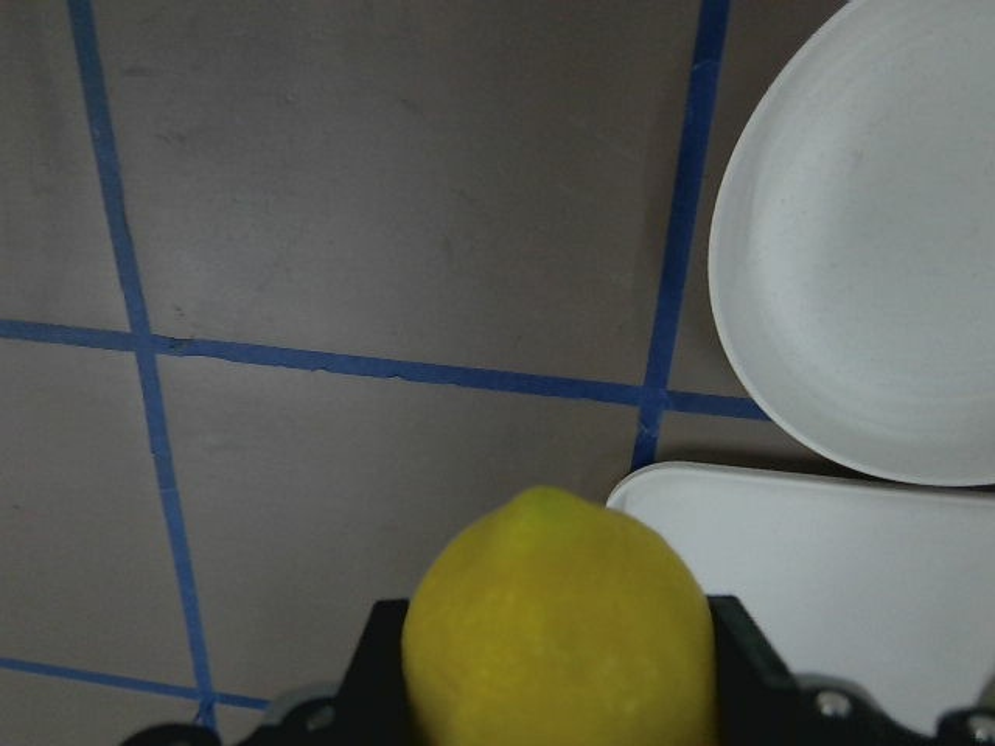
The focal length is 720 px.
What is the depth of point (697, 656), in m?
0.121
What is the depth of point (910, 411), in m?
0.297
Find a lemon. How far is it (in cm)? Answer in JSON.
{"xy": [557, 625], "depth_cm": 11.3}
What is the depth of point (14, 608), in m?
0.433
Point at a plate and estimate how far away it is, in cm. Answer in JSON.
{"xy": [851, 252], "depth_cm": 27.6}
